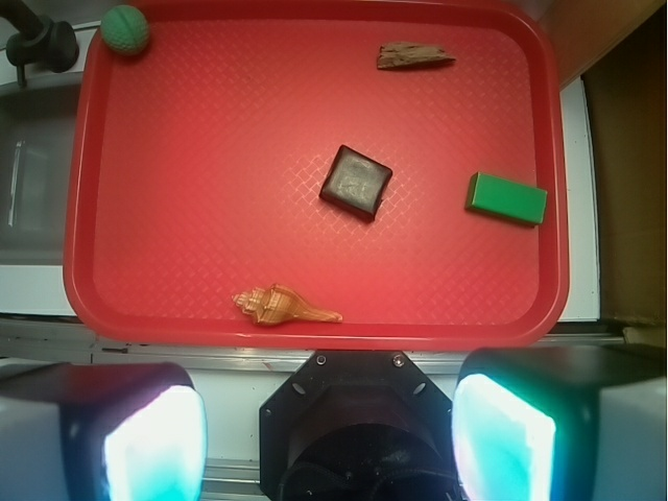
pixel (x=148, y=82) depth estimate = 30 centimetres
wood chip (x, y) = (x=414, y=54)
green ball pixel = (x=126, y=27)
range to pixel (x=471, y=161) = 29 centimetres
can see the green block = Yes
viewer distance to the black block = 27 centimetres
